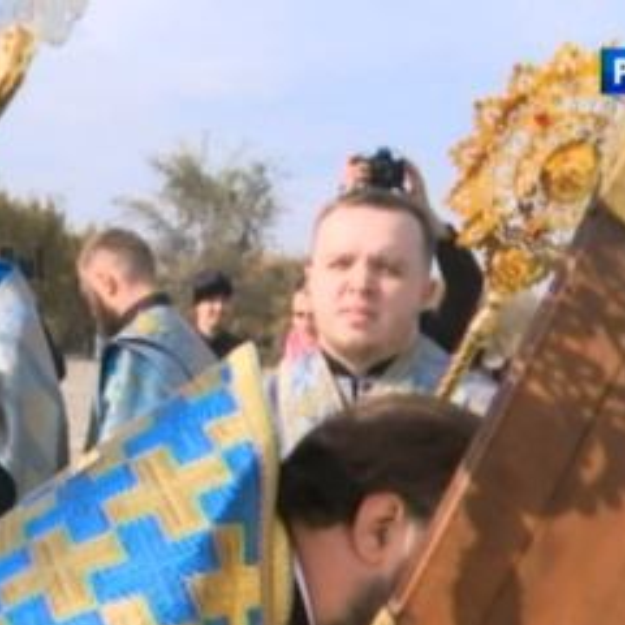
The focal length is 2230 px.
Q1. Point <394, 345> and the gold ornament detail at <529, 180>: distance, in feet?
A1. About 4.9 ft.

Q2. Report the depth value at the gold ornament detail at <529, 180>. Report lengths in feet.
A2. About 10.8 ft.

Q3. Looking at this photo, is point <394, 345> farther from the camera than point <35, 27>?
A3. Yep.

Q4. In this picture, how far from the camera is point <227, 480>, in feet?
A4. About 9.4 ft.

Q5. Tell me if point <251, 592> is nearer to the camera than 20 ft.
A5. Yep.

